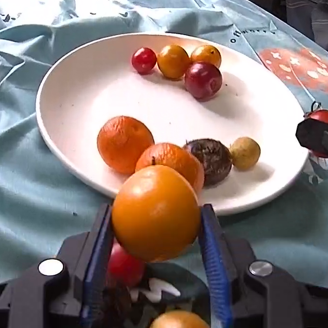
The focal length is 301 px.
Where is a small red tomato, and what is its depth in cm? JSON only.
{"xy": [126, 265], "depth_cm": 16.2}
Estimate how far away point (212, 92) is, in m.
0.307
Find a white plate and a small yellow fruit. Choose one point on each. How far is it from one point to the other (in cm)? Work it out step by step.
White plate: pixel (82, 98), depth ≈ 29.4 cm
Small yellow fruit: pixel (245, 152), depth ≈ 23.8 cm
Offset across the image ≈ 15.6 cm
Depth offset = 29.4 - 23.8 = 5.6 cm
Distance = sqrt(offset across the image^2 + depth offset^2) = sqrt(15.6^2 + 5.6^2) = 16.6 cm
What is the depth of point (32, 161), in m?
0.229
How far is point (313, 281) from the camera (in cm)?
17.2
